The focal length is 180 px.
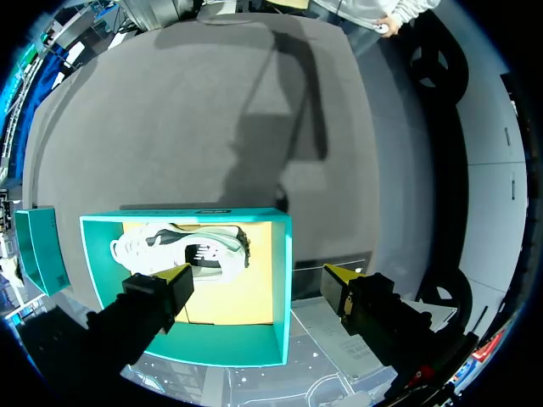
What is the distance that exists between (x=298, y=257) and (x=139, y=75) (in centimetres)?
63.6

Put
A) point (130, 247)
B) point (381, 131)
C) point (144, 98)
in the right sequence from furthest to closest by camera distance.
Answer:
point (381, 131) → point (144, 98) → point (130, 247)

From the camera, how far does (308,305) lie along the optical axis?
0.35 meters

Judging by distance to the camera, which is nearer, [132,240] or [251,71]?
[132,240]

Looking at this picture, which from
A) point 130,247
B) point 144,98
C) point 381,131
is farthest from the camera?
point 381,131

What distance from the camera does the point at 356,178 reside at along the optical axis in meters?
0.38

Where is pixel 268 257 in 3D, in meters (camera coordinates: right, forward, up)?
(0.006, 0.366, -0.115)

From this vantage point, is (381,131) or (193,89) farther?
(381,131)

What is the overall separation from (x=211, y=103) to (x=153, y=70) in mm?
233

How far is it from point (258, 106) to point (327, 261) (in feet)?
1.25

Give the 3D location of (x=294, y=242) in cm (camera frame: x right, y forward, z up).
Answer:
(6.2, 37.2, -8.5)

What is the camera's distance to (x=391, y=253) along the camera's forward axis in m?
0.41

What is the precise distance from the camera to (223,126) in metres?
0.34

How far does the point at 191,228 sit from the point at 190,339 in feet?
0.88

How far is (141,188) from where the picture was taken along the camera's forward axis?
0.33 m

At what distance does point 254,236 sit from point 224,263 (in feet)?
0.37

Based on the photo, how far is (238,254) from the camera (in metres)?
0.27

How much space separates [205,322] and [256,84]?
22.83 inches

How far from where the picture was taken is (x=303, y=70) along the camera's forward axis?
35.4 cm

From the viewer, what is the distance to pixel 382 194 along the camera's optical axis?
391mm

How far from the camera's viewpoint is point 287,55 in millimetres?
347

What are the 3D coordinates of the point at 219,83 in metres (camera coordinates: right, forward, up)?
(-0.106, 0.337, 0.274)

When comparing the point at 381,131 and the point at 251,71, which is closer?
the point at 251,71
